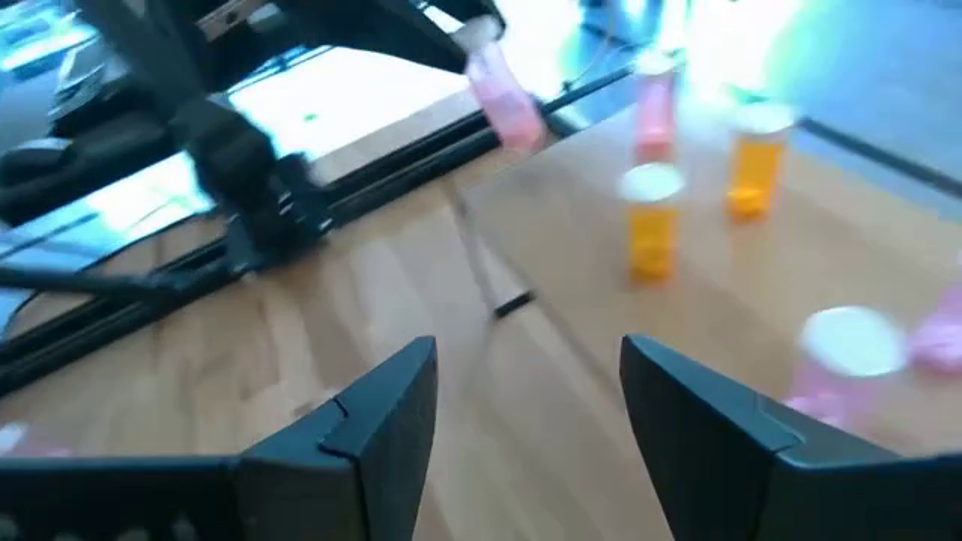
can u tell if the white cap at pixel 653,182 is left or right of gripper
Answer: right
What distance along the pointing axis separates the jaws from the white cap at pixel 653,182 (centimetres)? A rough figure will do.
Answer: 13 centimetres
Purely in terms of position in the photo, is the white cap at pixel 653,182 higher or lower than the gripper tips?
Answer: higher
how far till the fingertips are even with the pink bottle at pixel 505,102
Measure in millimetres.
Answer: 156 millimetres
